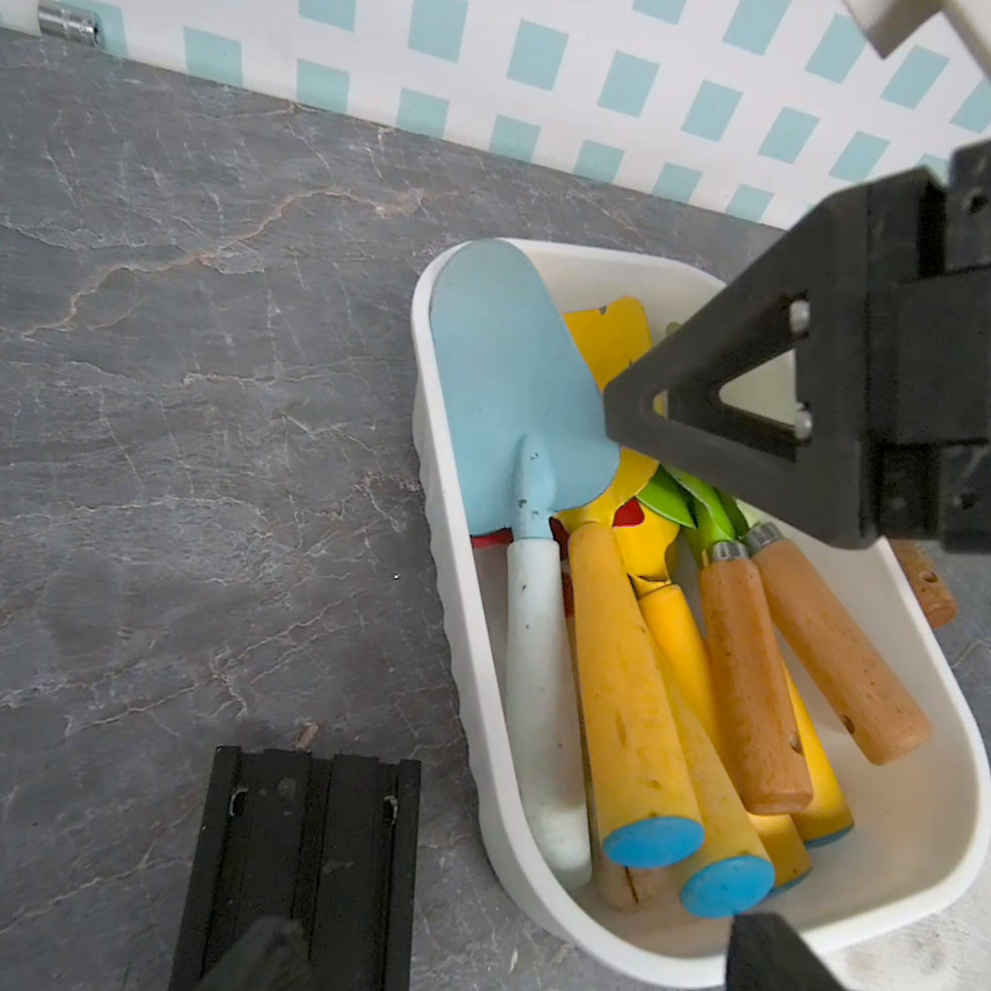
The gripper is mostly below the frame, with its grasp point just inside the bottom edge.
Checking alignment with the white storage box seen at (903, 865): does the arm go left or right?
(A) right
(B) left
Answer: (A)
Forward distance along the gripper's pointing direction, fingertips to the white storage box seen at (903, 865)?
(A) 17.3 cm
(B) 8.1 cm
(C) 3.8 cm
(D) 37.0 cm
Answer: (B)
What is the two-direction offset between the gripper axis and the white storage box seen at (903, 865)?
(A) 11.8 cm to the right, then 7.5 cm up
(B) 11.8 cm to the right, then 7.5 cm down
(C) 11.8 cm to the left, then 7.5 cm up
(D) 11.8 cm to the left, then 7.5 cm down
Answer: (B)
